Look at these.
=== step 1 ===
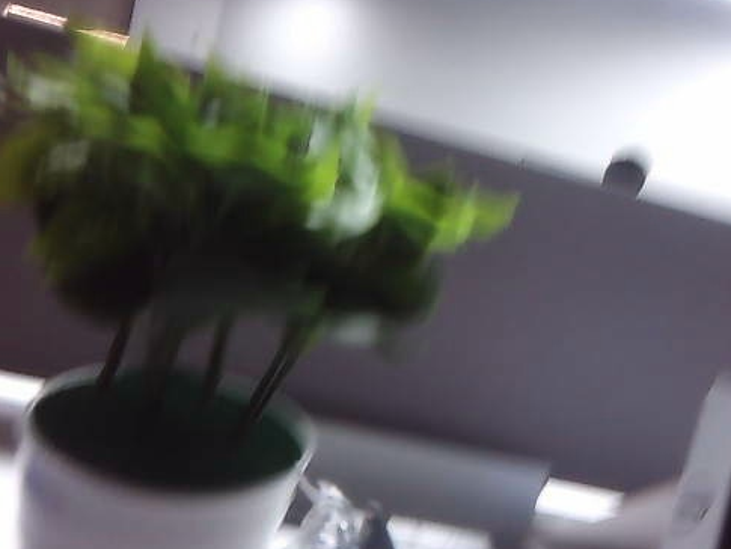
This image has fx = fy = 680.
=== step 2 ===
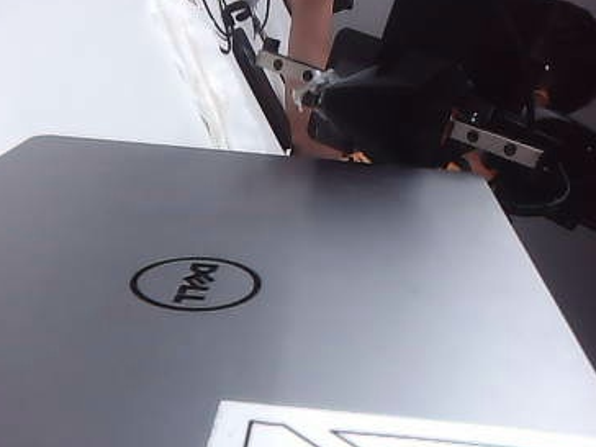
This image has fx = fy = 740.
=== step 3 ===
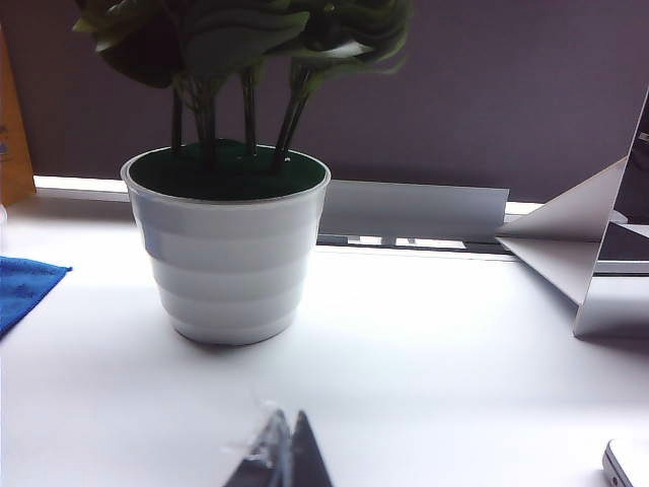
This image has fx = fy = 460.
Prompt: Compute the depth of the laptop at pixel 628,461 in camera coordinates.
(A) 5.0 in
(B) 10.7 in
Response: (B)

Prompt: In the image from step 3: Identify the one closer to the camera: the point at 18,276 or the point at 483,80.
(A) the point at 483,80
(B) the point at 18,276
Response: (B)

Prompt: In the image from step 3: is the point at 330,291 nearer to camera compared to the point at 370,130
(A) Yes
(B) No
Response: (A)

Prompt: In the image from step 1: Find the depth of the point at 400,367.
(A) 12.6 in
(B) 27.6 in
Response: (B)

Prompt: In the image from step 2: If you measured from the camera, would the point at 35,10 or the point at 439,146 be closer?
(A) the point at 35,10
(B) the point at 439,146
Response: (B)

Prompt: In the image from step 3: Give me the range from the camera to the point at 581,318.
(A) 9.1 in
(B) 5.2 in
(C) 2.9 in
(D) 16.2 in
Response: (D)

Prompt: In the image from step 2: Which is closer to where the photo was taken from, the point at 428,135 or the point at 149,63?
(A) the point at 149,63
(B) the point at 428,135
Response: (B)

